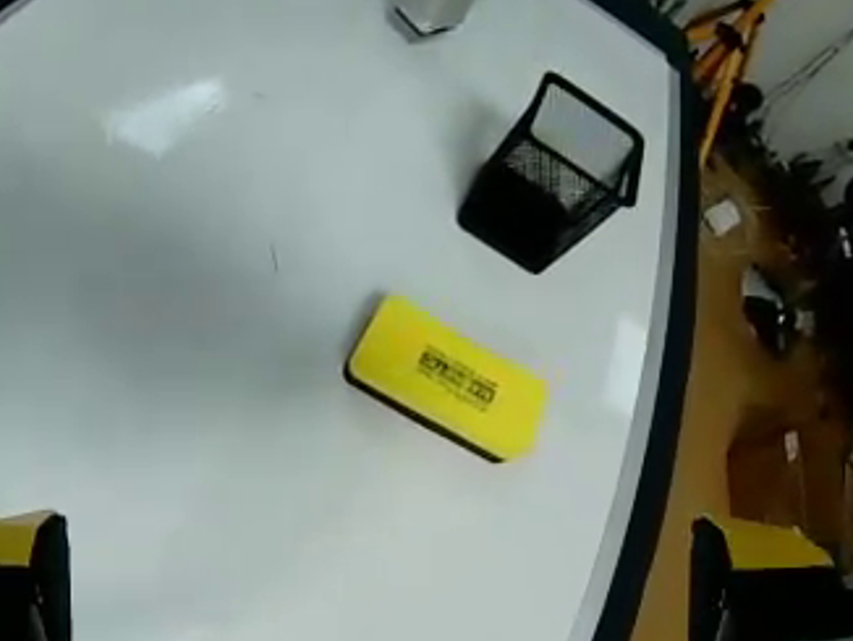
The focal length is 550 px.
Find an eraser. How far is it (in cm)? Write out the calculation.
Pixel: (446, 378)
Opposite edges: (359, 329), (538, 434)
Size in the image = √((538 - 359)² + (434 - 329)²) = 208 px
True size ≈ 11.4 cm
Depth = focal length · true size / size in the image = 550 · 11.4 / 208 = 30.1 cm
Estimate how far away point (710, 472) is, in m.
1.329
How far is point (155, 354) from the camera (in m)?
0.271
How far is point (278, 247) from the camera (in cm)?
31.9
